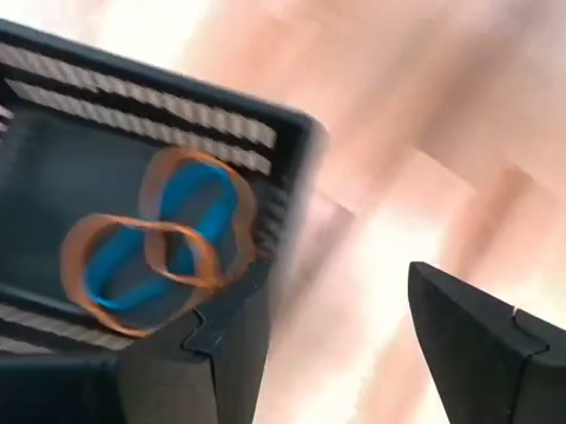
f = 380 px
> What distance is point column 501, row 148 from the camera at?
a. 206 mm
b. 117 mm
a
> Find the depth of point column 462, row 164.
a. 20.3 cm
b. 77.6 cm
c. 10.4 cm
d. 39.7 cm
a
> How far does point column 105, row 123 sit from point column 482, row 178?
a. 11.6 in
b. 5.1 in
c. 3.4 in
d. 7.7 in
d
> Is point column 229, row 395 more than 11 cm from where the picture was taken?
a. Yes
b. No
b
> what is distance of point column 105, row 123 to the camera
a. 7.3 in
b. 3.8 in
a
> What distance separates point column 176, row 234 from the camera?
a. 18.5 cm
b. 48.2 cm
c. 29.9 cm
a
